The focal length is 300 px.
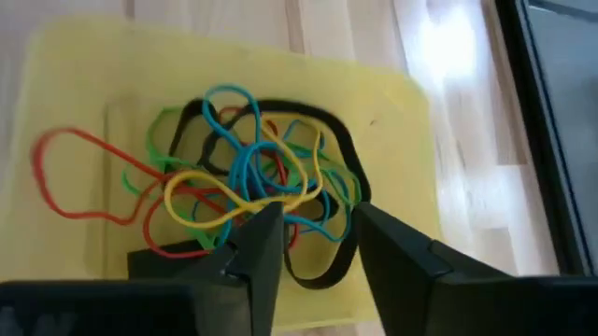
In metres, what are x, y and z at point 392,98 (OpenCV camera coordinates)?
(0.057, -0.041, 0.183)

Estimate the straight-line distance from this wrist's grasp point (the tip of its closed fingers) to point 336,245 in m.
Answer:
0.094

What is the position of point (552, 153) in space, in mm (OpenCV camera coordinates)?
(236, -13, 278)

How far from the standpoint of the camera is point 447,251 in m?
0.072

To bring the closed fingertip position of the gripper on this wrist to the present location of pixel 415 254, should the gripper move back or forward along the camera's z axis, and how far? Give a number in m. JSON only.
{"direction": "back", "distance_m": 0.038}

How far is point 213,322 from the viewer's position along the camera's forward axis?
36mm

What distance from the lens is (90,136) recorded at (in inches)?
6.68

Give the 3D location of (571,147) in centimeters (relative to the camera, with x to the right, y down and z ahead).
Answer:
(26.2, -1.8, 28.8)

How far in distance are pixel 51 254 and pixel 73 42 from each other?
0.120m

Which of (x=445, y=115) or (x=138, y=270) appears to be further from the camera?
(x=445, y=115)

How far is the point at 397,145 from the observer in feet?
0.710

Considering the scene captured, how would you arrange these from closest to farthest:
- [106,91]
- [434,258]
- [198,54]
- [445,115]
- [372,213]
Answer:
[434,258], [372,213], [106,91], [198,54], [445,115]

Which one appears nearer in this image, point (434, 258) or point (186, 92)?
point (434, 258)

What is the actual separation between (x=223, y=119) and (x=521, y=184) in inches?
10.87

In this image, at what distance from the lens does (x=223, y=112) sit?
0.178 meters

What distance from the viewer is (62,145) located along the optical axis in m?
0.165

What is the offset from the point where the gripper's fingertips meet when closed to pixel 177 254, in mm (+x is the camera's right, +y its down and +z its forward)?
(-71, 25, 44)

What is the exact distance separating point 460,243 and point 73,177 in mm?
270

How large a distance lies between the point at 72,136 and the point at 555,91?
40.9 centimetres

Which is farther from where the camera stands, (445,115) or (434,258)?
(445,115)

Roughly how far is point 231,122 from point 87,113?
0.083 metres

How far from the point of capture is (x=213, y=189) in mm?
155

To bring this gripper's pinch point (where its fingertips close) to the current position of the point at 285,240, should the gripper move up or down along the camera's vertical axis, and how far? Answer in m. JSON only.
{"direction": "down", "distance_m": 0.022}

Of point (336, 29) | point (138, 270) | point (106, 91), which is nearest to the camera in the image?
point (138, 270)

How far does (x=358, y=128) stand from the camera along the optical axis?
0.715ft

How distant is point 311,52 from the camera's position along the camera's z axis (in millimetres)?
231

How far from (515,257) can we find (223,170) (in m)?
0.258
